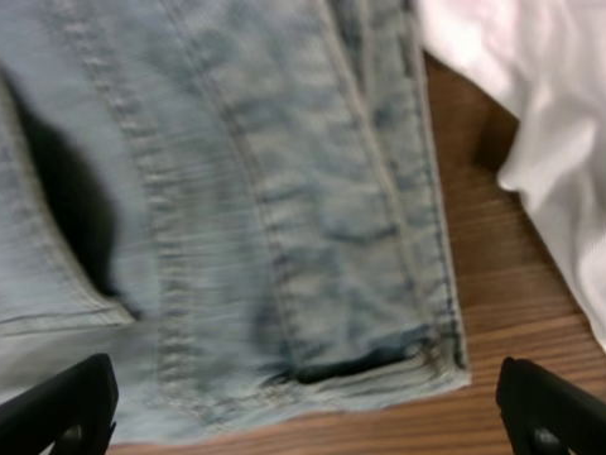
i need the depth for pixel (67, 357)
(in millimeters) That's 176 millimeters.
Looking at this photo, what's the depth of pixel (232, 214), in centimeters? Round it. I'd say 14 centimeters.
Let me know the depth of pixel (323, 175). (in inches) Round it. I'd estimate 5 inches.
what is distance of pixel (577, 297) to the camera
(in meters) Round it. The camera is 0.13 meters from pixel (577, 297).
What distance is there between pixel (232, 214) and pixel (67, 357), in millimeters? That's roughly 104 millimeters.
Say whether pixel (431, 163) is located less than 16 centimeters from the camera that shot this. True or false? true
